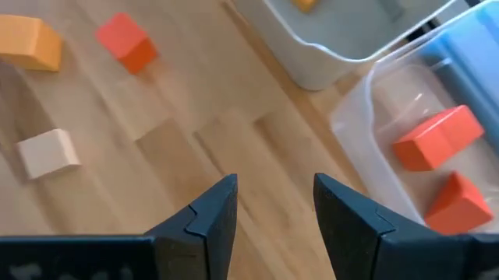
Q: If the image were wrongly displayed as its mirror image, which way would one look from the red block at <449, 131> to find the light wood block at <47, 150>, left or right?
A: right
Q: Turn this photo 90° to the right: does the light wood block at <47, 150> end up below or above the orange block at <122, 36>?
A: above
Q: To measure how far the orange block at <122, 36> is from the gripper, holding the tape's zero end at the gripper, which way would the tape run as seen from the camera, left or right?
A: left
